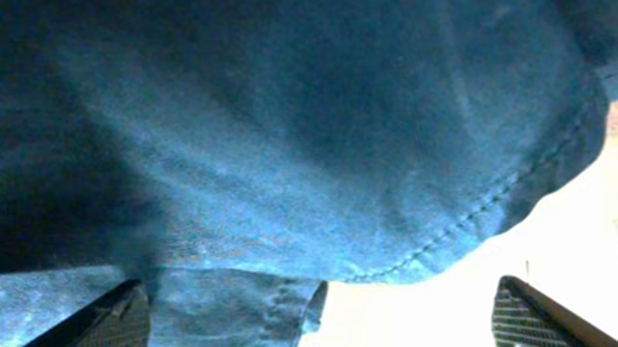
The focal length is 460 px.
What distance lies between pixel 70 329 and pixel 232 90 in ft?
0.157

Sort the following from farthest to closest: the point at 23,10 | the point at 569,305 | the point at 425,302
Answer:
the point at 569,305, the point at 425,302, the point at 23,10

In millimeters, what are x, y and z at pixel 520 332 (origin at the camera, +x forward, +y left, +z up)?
(84, -39, -29)

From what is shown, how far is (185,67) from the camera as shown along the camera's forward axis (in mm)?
82

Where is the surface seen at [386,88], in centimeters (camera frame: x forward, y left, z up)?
(9.0, -1.6, 1.7)

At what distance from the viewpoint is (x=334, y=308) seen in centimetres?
17.1

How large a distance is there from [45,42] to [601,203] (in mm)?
175

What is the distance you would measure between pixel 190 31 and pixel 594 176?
13.8 centimetres

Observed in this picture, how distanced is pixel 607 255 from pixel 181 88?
0.617 feet

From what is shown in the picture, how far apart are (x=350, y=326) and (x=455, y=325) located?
0.170 ft

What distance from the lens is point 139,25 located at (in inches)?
3.08

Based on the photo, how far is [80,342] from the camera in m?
0.071

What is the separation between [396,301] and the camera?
176 millimetres

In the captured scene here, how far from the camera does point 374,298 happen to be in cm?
17.2

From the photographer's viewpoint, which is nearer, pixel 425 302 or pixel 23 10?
pixel 23 10

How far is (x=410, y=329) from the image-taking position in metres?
0.195

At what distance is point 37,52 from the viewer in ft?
0.258

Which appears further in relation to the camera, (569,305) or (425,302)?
(569,305)

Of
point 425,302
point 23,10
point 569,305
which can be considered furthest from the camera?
point 569,305

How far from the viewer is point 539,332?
77mm

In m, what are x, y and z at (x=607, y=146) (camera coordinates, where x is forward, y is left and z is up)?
(0.139, -0.093, 0.009)

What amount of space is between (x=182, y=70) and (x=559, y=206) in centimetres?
13.6
